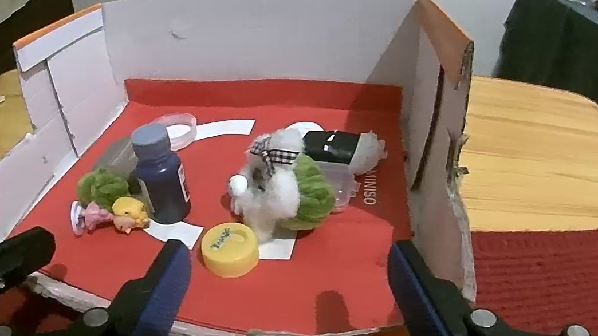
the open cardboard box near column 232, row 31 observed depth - 28 centimetres
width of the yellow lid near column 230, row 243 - 3 centimetres
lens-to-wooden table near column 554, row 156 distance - 25 centimetres
